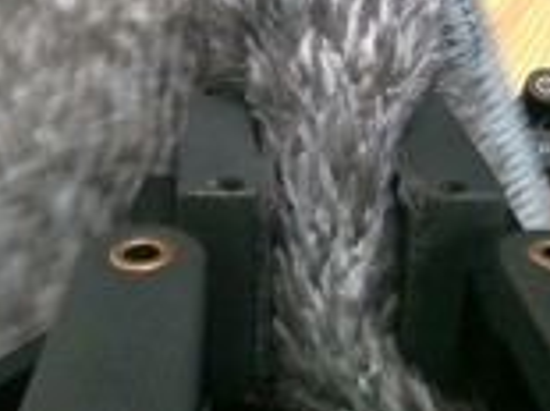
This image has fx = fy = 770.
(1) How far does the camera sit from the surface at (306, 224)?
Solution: 0.089 meters
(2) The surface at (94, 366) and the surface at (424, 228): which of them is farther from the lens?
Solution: the surface at (424, 228)
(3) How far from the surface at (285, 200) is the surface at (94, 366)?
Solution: 0.035 meters
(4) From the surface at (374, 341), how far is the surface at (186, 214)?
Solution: 0.025 meters
